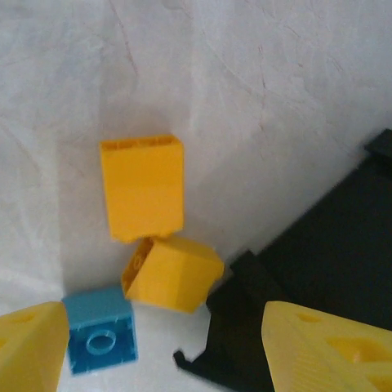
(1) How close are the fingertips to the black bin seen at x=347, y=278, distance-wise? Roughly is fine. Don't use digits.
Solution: nine centimetres
